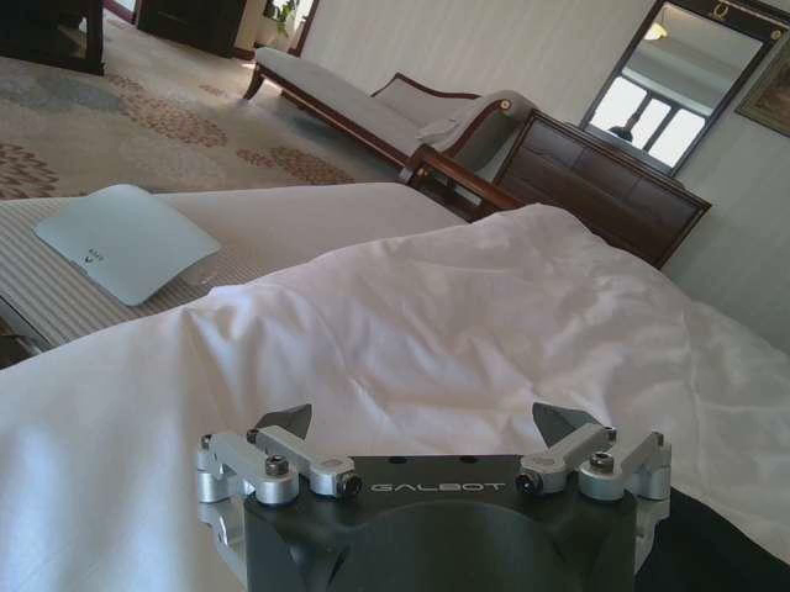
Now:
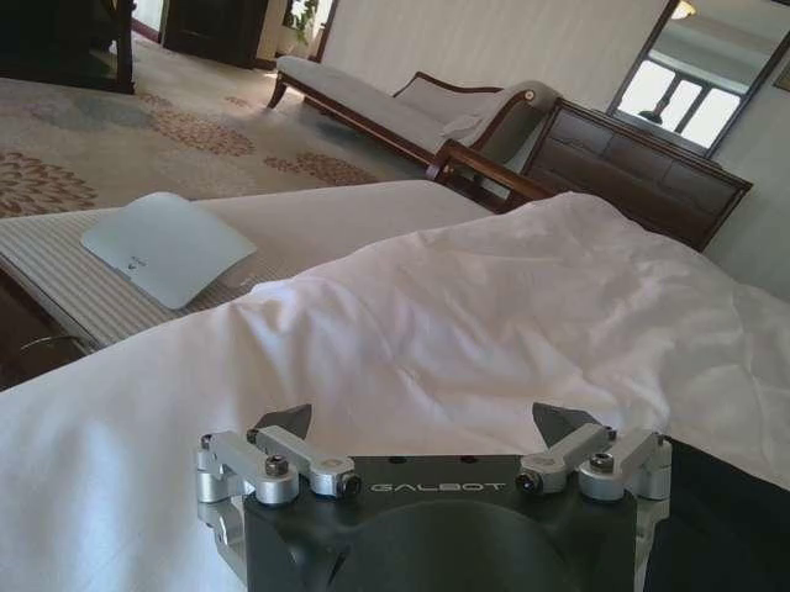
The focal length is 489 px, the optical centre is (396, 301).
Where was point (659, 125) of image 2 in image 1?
[629, 141]
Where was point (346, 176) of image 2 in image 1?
[320, 174]
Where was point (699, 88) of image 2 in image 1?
[667, 107]
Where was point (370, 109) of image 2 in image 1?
[348, 107]
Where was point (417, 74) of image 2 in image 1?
[397, 75]
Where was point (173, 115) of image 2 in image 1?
[144, 100]
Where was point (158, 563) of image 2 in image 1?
[89, 572]
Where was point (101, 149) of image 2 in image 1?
[66, 131]
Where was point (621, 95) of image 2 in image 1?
[593, 110]
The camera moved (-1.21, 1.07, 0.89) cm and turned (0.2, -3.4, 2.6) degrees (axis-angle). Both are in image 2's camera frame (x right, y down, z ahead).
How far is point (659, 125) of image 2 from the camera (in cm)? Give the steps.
In image 1: (629, 141)
Lens distortion: small
Without the rotation = (629, 141) rotated by (-0.2, 3.4, -2.6) degrees = (658, 127)
Shift in y = 127 - 125 = 2 px, too small to triangulate
Depth by eye ≈ 292.9 cm
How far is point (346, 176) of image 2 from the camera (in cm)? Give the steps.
In image 1: (320, 174)
Lens distortion: small
Without the rotation = (320, 174) rotated by (-0.2, 3.4, -2.6) degrees = (344, 180)
Shift in y = 180 - 176 = 4 px, too small to triangulate
Depth by eye ≈ 276.6 cm
